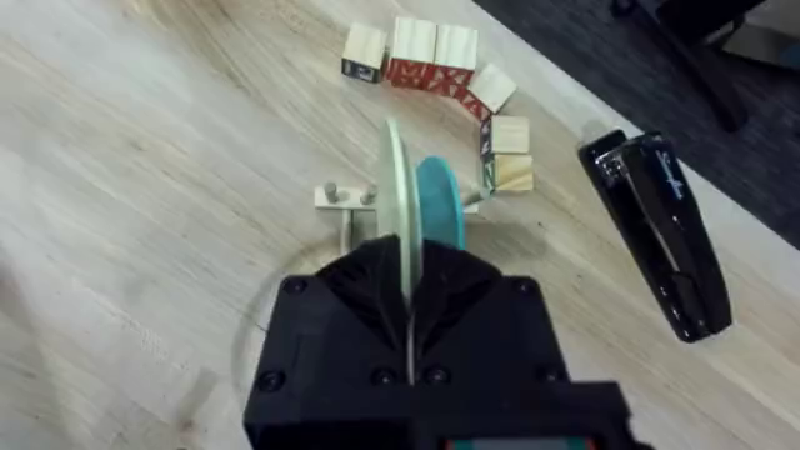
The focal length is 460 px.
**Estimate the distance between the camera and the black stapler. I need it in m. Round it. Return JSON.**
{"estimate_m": 0.35}

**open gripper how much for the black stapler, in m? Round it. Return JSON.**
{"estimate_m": 0.06}

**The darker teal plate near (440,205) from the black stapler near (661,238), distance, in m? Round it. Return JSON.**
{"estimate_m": 0.20}

